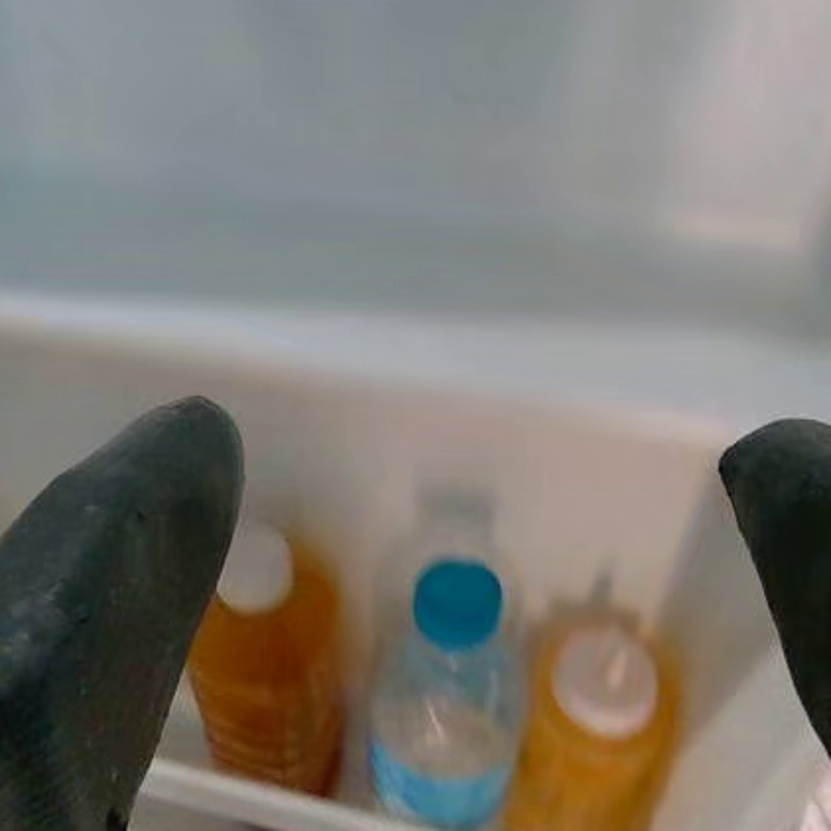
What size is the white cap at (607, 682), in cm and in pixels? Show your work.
Real size ≈ 3.6 cm
Edge pixels: (575, 720), (639, 645)
Apparent size = √((639 - 575)² + (720 - 645)²) = 99 px
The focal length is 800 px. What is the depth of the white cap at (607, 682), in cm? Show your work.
Distance = focal length × real size / apparent size = 800 × 3.6 / 99 = 29.1 cm
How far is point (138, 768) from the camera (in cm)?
7.2
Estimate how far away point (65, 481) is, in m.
0.072
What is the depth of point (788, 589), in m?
0.087
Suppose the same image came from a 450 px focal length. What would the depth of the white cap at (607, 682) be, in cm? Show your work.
Distance = focal length × real size / apparent size = 450 × 3.6 / 99 = 16.4 cm
